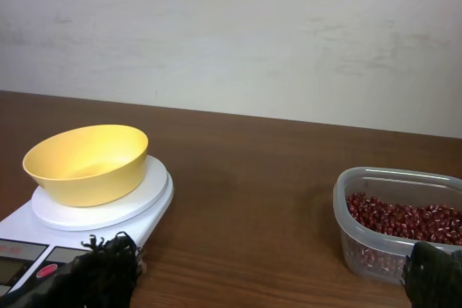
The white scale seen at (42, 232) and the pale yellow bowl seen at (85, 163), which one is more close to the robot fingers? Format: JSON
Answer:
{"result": "white scale"}
